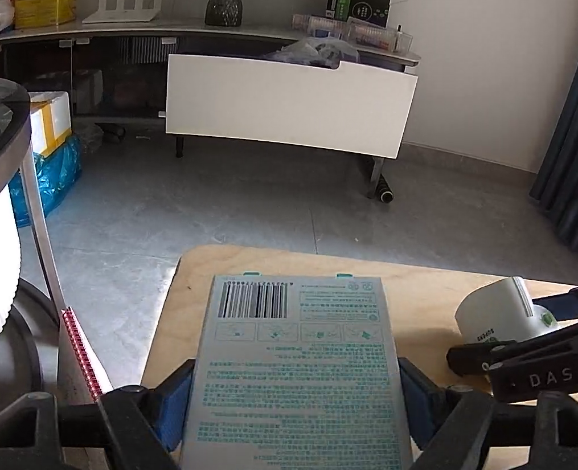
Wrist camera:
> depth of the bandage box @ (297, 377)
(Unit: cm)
12.6 centimeters
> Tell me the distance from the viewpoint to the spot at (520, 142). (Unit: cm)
144.4 centimeters
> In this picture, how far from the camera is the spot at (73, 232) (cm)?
91.2 centimeters
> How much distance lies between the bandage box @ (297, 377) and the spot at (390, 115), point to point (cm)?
95.2 centimeters
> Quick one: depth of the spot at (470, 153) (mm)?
1492 millimeters
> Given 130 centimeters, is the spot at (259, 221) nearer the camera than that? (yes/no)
yes
